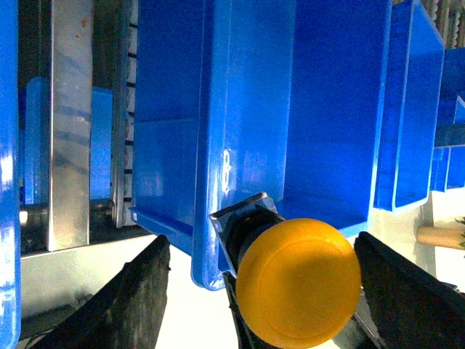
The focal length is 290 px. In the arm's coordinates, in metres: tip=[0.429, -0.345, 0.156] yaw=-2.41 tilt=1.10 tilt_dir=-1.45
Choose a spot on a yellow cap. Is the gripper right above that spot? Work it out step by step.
Yellow cap: at (299, 283)
Spot straight below the gripper: (257, 239)
Error right in the image ≈ -0.004 m
Error up in the image ≈ -0.013 m
Image right, in the arm's axes = (cos(yaw), sin(yaw)) = (cos(-2.41), sin(-2.41)) = (-0.744, -0.668)
Image up, in the arm's axes = (-sin(yaw), cos(yaw)) = (0.668, -0.744)
Move = error right × image right + error up × image up = -0.004 × (-0.744, -0.668) + (-0.013) × (0.668, -0.744) = (-0.006, 0.012) m
Goal = tip + move = (0.429, -0.345) + (-0.006, 0.012) = (0.423, -0.333) m
Distance to move = √((-0.006)² + 0.012²) = 0.013 m
Lined up (within 0.02 m)? 0.013 < 0.02, so yes
